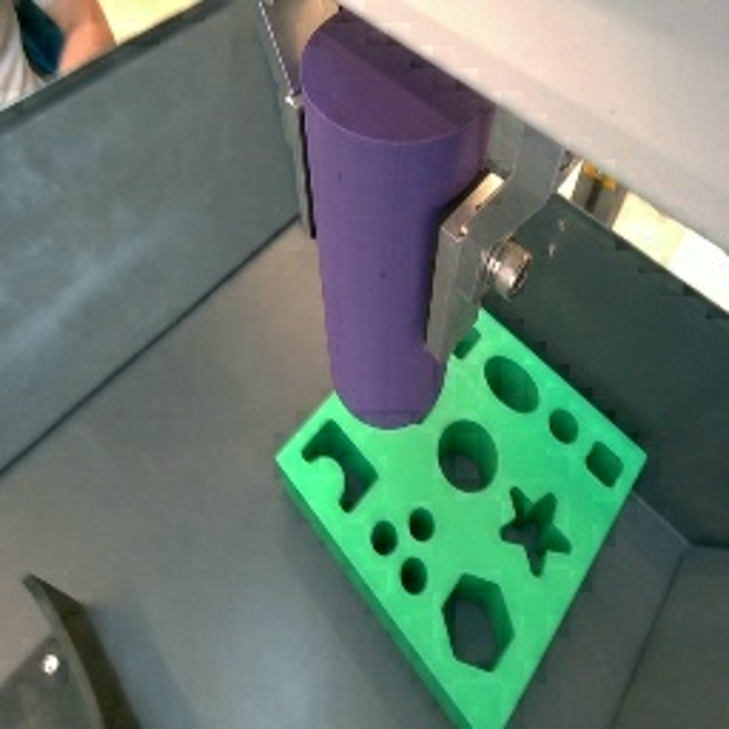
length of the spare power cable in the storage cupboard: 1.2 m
I want to know how far the cylinder seen at (385, 257) is from the camera. Measure in inches. Number only.
Answer: 4.9
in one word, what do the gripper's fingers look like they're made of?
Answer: metal
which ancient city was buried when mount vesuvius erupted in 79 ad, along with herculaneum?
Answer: pompeii
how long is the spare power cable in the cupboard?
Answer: 1.2 m
So how far away from us is the spot at pixel (639, 576) in this picture? Measure in inches. Number only.
Answer: 15.2
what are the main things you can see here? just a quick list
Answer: purple half-round block, green board with cutouts, metal gripper fingers, grey bin
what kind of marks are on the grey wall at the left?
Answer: it has faint, pale smudges and streaks across it.
